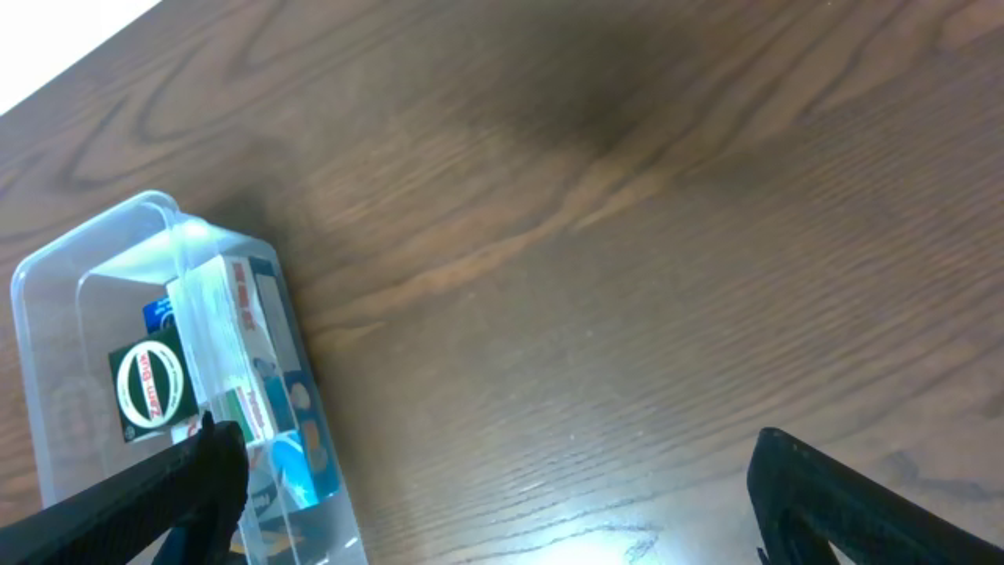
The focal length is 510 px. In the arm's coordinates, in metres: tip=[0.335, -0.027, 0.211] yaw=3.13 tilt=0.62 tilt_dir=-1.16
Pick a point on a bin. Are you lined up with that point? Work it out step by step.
Bin: at (94, 275)
Where the gripper would land if it went straight down: (603, 384)
Error right in the image ≈ -0.328 m
Error up in the image ≈ 0.068 m
Image right, in the arm's axes = (cos(yaw), sin(yaw)) = (cos(3.13), sin(3.13)) = (-1.000, 0.012)
Image up, in the arm's axes = (-sin(yaw), cos(yaw)) = (-0.012, -1.000)
Move = error right * image right + error up * image up = -0.328 * (-1.000, 0.012) + 0.068 * (-0.012, -1.000) = (0.327, -0.072) m
New position = tip + move = (0.335, -0.027) + (0.327, -0.072) = (0.662, -0.099) m
Length of the move = sqrt(0.327^2 + (-0.072)^2) = 0.335 m
Lined up (within 0.02 m)? 0.335 >= 0.02, so no
